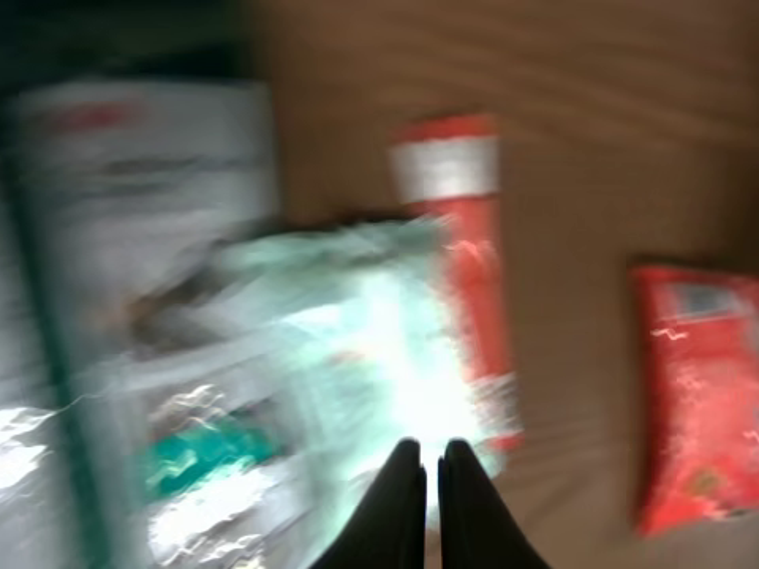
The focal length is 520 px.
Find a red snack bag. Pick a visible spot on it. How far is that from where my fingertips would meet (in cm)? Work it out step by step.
Where the fingertips would meet: pixel (421, 467), depth ≈ 9.5 cm
Red snack bag: pixel (717, 444), depth ≈ 32.0 cm
Forward = object depth − fingertip depth = 32.0 − 9.5 = 22.5 cm
Right of the fingertips ≈ 18.3 cm
Down from the fingertips ≈ 6.6 cm
Straight-line distance = √(forward² + right² + down²) = √(22.5² + 18.3² + 6.6²) = 29.7 cm
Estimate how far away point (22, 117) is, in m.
0.146
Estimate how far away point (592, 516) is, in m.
0.298
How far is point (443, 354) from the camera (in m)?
0.210
